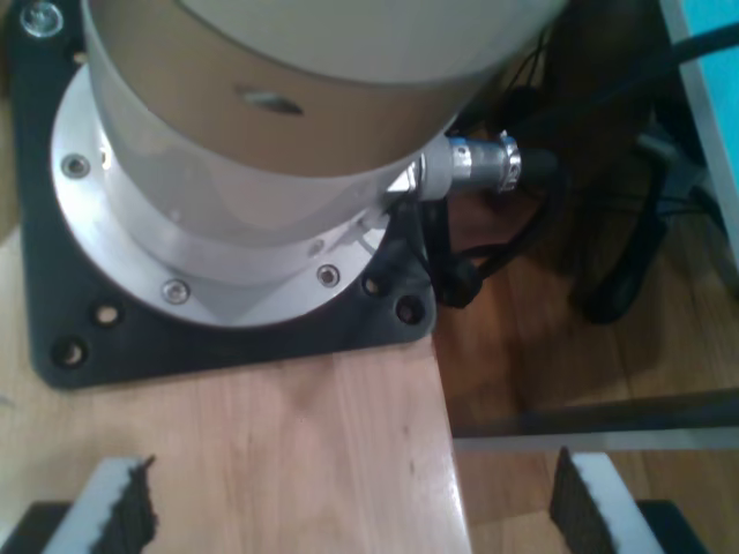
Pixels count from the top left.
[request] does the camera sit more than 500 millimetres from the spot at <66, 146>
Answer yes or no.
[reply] no
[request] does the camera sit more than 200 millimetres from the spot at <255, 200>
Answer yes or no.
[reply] no
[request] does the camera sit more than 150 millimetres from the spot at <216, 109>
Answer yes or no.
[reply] no
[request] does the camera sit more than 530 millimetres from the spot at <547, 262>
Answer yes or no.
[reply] yes
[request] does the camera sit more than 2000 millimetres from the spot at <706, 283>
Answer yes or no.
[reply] no
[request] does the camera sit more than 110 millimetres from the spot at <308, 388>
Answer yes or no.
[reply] yes
